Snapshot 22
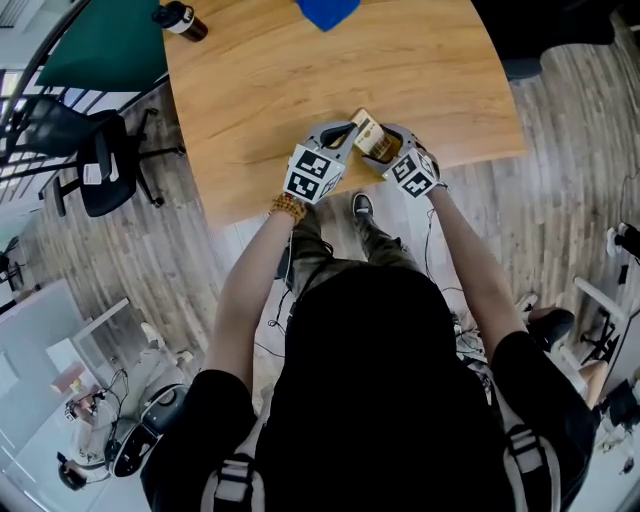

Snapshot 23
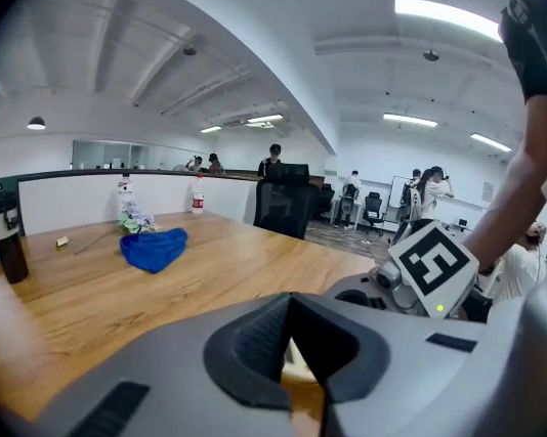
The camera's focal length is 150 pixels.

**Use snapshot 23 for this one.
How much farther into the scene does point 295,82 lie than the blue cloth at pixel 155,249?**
1.27 m

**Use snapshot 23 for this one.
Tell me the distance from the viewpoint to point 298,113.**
2.14 m

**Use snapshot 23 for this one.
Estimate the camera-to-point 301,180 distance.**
1.11 m

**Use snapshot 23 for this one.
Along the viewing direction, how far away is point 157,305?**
0.22 m

